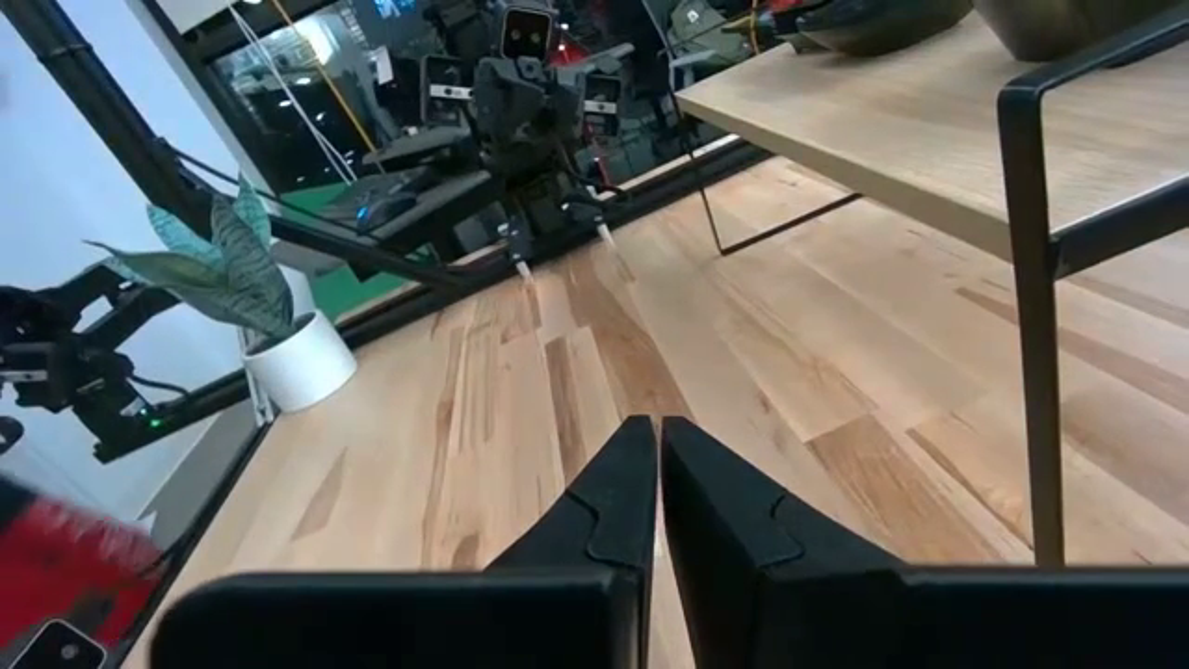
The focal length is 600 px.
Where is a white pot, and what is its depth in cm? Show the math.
Position in the image: (303, 368)
Opposite edges: (265, 391), (339, 338)
Apparent size = sqrt((339 - 265)^2 + (391 - 338)^2) = 91 px
Physical size: about 9.4 cm
Depth = focal length * physical size / apparent size = 600 * 9.4 / 91 = 62.0 cm
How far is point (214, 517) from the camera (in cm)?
51.4
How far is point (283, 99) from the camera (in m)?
2.973
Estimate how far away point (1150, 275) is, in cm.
31.6
